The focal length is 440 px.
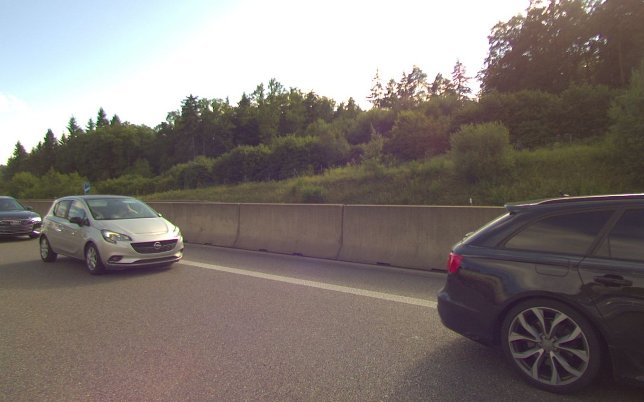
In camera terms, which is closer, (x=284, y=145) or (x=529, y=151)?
(x=529, y=151)

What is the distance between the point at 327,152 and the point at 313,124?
87.9ft

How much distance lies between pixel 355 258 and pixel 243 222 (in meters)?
3.81

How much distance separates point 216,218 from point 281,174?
40.3 meters

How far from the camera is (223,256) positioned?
10.4 metres

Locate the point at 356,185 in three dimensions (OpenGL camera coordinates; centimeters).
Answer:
(290, 128, -3730)

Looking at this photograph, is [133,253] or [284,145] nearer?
[133,253]

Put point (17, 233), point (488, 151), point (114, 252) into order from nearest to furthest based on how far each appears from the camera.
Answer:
point (114, 252) < point (17, 233) < point (488, 151)

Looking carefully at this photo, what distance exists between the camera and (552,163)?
94.7 ft

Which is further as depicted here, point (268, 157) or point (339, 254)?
point (268, 157)

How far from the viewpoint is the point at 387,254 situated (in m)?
8.76

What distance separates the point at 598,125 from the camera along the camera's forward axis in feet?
111

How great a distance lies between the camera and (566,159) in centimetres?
2858

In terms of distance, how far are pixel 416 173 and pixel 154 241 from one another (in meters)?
28.4

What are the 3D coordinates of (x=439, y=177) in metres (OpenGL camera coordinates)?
(8.84, 1.71, -33.32)

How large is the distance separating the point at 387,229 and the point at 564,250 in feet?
18.4

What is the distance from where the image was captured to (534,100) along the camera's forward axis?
38.0 m

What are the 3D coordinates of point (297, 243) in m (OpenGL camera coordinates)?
(-0.58, -0.97, -10.38)

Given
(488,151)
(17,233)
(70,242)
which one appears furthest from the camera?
(488,151)

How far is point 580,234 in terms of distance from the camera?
3324 mm

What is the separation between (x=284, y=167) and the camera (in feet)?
173

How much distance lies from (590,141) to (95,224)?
3426 cm

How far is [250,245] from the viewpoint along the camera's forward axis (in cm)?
1132
